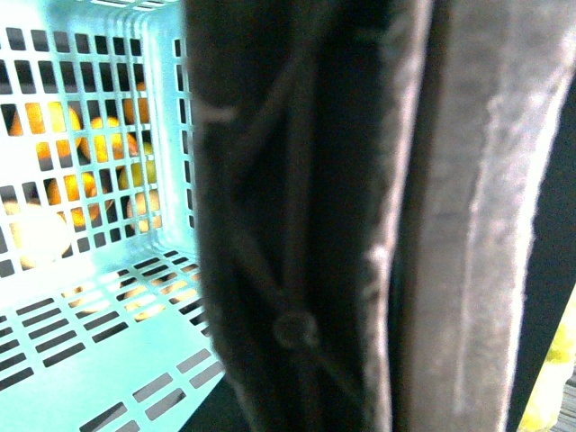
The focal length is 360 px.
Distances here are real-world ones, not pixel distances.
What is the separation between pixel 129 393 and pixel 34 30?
0.829 ft

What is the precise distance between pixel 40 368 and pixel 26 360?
15mm

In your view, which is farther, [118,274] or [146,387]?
[118,274]

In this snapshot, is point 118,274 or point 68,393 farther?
point 118,274

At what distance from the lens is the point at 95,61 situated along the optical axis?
0.896 feet

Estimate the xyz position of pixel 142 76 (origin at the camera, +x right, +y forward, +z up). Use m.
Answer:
(-0.121, 0.297, 0.120)

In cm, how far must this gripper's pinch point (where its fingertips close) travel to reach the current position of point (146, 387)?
17.4

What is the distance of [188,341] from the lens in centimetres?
25.5

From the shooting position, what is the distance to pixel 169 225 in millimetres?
350

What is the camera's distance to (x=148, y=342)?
254mm

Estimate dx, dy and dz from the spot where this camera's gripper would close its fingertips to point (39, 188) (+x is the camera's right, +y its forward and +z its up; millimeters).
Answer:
(-196, 166, 45)

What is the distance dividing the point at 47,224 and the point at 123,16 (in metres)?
0.171

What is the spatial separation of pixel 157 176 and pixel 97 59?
10.4cm

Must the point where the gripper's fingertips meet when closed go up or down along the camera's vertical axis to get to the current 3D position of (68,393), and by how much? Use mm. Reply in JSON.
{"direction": "down", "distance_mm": 84}

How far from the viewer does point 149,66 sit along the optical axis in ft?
0.975

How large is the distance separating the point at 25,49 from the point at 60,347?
207 mm

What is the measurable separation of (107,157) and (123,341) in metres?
0.150

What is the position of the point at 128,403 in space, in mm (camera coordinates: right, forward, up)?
(-95, 211, -109)

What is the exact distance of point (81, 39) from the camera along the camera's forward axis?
26.4 cm

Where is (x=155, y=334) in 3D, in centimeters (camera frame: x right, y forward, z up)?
(-9.6, 26.1, -8.3)

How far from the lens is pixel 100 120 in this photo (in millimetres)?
288

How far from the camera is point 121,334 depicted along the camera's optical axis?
0.854 ft

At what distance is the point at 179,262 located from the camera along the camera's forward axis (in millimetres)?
339
